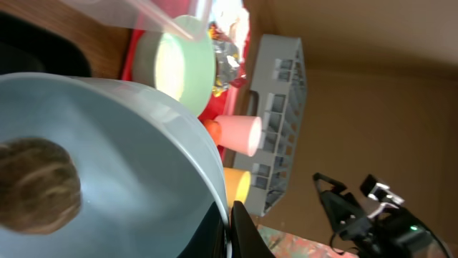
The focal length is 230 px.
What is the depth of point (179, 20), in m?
0.181
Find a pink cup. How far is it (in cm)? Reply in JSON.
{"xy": [240, 126], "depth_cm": 41.3}
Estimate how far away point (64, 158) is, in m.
0.121
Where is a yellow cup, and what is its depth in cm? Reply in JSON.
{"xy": [237, 176], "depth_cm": 41.5}
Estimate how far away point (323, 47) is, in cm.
85.5
